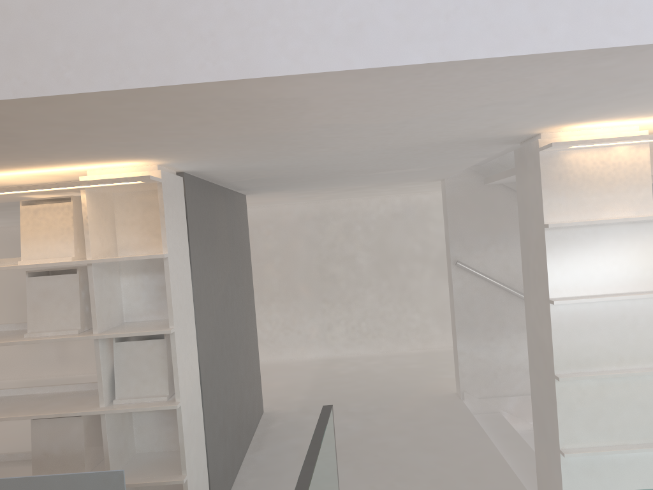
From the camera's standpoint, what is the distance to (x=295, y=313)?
21.8 feet

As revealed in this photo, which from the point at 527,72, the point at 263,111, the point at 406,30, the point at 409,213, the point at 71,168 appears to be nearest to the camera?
the point at 406,30

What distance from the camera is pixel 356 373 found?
578 centimetres

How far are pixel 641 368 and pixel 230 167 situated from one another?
209cm

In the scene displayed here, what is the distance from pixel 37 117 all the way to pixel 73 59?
0.93ft

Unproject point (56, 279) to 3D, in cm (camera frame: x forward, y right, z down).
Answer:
(258, -123, 16)

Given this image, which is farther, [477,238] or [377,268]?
[377,268]

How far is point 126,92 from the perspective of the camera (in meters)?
1.29

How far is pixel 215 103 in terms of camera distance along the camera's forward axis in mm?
1459

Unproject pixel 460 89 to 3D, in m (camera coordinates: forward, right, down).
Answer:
(1.52, 0.36, -0.42)

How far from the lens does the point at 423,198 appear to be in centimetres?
658

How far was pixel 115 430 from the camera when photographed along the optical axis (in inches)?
103

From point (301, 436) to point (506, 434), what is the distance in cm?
150

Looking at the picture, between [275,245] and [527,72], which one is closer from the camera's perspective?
[527,72]

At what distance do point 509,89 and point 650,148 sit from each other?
1.51 metres

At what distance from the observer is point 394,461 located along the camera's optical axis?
11.6 feet

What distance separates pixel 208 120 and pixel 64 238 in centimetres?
128

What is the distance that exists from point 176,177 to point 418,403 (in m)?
2.94

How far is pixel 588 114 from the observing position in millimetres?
2080

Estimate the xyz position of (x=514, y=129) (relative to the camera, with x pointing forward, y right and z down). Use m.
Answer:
(2.31, 0.77, -0.47)

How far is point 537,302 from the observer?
103 inches

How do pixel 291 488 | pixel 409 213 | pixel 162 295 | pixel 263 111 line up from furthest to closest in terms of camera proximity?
1. pixel 409 213
2. pixel 291 488
3. pixel 162 295
4. pixel 263 111

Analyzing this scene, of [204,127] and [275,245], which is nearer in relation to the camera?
[204,127]
